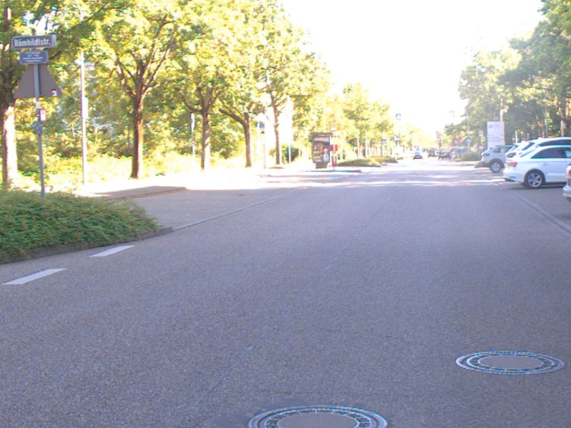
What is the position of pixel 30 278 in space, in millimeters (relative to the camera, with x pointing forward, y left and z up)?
(12747, 3156, -755)

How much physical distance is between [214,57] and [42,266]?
98.8 ft

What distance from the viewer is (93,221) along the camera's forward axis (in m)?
17.0

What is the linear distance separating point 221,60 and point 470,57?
35955mm

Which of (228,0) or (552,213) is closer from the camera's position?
(552,213)

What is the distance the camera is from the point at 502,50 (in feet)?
243

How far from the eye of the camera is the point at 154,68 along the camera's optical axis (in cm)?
4313

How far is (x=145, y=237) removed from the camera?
18.1m

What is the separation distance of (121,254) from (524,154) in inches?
846

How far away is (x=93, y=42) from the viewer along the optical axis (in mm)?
30474

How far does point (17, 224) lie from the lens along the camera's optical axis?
51.9 feet

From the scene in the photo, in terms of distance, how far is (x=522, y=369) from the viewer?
22.8ft

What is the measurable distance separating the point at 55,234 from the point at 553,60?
36848 mm

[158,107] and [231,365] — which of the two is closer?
[231,365]

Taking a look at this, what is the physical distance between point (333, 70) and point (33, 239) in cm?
6057

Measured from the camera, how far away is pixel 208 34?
37336 millimetres

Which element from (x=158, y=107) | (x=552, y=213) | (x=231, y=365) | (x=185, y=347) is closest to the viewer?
(x=231, y=365)

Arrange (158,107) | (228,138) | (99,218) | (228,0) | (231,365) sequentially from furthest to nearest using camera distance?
(228,138)
(158,107)
(228,0)
(99,218)
(231,365)

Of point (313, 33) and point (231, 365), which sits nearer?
point (231, 365)

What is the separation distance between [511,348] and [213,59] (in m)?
36.2

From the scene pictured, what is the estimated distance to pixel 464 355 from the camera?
7431mm

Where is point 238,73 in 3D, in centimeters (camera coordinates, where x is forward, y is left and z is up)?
(4504, 212, 605)

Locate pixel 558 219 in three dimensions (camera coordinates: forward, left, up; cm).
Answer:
(1997, -555, -12)
